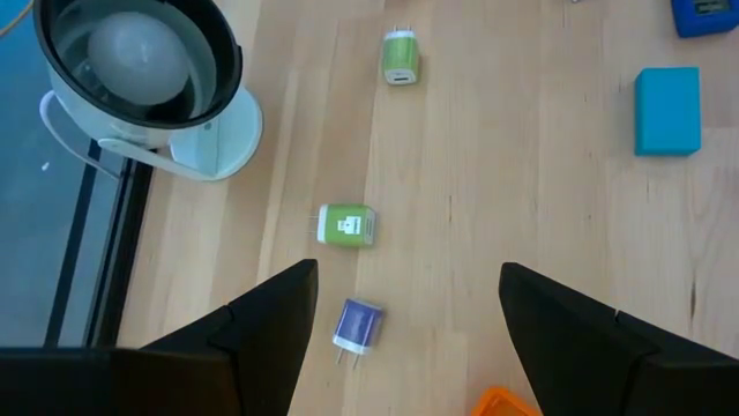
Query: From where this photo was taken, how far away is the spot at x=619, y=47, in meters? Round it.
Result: Maybe 0.29m.
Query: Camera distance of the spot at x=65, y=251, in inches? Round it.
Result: Estimated at 61in.
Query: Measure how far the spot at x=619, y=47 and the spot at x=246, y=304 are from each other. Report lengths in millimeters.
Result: My estimate is 345mm.
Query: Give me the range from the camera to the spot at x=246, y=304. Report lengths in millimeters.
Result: About 75mm from the camera.
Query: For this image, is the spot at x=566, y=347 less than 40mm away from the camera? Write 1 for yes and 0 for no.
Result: 0
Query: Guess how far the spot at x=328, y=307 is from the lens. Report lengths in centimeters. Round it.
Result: Looks like 31cm.
